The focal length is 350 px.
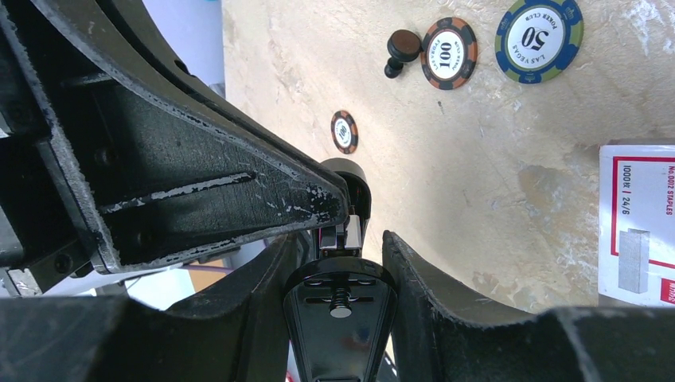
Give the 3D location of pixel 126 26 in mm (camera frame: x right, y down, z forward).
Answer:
(-72, -56, 113)

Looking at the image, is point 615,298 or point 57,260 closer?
point 57,260

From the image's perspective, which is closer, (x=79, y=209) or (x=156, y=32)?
(x=79, y=209)

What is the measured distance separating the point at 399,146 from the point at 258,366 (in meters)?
0.20

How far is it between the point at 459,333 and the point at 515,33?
0.527ft

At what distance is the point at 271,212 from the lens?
12.5 cm

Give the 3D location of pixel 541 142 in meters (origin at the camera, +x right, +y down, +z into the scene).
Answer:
(0.099, -0.026, 0.172)

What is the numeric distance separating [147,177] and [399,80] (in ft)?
0.59

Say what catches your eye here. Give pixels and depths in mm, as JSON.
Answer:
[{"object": "glossy black stapler", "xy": [341, 319], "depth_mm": 111}]

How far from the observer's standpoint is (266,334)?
0.09 m

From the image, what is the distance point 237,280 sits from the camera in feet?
0.30

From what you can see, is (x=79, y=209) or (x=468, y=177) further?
(x=468, y=177)

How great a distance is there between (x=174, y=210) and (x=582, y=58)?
0.581 feet

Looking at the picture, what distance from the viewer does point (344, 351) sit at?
12.5cm

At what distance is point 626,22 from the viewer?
0.433 feet

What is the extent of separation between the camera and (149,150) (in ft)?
0.38

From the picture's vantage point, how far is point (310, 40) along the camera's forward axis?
0.32 metres

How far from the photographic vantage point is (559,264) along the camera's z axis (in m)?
0.18
